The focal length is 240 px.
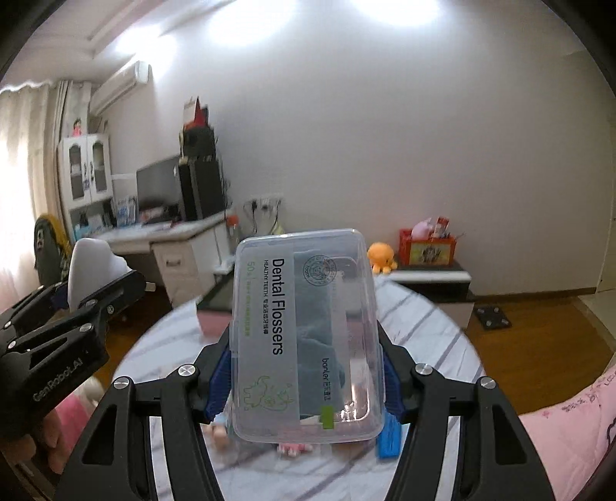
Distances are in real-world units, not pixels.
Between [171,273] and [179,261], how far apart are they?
0.376ft

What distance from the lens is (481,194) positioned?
118.0 cm

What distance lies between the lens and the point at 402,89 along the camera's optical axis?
41.43 inches

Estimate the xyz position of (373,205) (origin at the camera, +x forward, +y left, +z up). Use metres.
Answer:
(1.376, -0.430, 0.357)

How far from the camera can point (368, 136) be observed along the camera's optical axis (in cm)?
121.9

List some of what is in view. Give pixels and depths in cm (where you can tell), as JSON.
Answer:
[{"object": "small pink toy", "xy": [294, 449], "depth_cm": 17.3}, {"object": "striped white bedsheet", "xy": [424, 328], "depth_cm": 32.9}, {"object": "low cabinet", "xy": [435, 281], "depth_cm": 108.6}, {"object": "grey casing", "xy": [92, 266]}, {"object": "blue block", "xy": [389, 439], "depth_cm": 16.9}, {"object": "pink quilt", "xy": [570, 424]}]

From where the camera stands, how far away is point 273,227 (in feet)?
5.01

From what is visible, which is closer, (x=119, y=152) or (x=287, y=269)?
(x=287, y=269)

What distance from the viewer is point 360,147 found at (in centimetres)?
125.6

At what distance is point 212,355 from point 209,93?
182.5 centimetres

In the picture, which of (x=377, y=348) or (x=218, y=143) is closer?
(x=377, y=348)

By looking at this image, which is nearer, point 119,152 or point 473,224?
point 473,224

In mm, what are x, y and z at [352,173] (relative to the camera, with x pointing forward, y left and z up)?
(1328, -295, 540)

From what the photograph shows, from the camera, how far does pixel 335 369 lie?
0.278 ft

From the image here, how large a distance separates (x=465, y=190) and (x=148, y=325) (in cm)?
249.3

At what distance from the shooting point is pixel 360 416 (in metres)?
0.07

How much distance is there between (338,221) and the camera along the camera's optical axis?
4.784 ft

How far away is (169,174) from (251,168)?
0.60 meters
